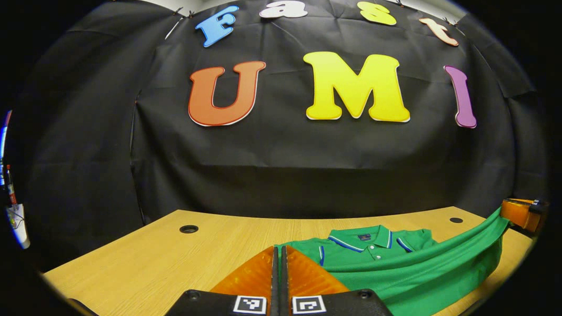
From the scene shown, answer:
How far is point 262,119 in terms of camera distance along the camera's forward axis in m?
0.52

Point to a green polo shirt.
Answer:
(411, 274)

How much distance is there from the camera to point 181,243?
29.6 cm

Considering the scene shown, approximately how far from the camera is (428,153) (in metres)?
0.41

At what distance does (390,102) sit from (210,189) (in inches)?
26.78

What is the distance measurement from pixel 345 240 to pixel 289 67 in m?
0.62

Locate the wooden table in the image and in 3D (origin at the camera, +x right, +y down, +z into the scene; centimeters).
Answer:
(159,263), at (-24.4, 22.7, 20.0)

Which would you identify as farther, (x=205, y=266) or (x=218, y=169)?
(x=218, y=169)

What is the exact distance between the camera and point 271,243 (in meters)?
0.34

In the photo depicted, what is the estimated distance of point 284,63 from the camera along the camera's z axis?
521 mm

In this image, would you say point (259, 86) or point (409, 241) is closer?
point (409, 241)

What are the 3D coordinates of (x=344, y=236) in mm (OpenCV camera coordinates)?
(153, 212, 342)

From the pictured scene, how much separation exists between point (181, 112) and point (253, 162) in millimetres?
359

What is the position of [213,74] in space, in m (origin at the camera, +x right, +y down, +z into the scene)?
(-0.253, -0.364, 0.534)

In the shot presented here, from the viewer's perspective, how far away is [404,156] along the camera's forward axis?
0.43m

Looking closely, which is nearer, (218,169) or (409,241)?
(409,241)

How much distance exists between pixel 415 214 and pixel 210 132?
2.529ft

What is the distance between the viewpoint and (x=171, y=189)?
0.53 m

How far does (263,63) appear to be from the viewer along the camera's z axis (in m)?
0.53
